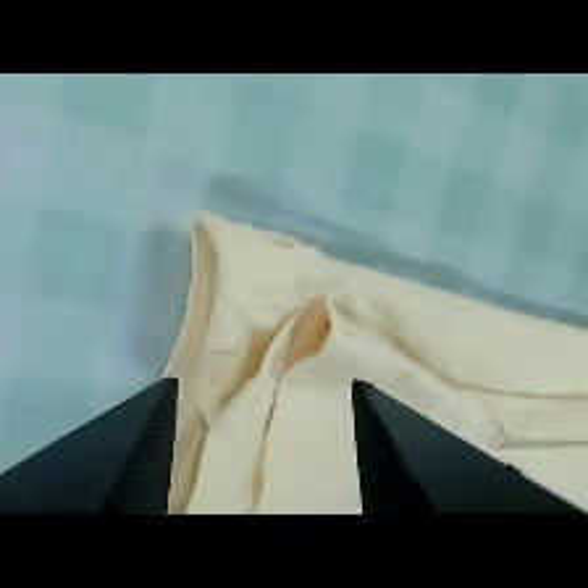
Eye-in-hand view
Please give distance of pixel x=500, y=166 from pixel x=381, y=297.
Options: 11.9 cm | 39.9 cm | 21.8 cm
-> 11.9 cm
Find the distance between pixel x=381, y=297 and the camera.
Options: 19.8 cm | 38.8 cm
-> 38.8 cm
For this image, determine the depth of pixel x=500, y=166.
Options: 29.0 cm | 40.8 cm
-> 40.8 cm
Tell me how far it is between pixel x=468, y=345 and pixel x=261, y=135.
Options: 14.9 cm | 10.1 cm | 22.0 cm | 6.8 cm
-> 22.0 cm
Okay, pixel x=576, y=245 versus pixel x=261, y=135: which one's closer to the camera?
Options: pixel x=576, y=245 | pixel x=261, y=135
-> pixel x=261, y=135
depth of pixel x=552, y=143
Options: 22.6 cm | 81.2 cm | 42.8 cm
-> 42.8 cm
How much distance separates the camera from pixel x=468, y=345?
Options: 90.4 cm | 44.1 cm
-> 44.1 cm
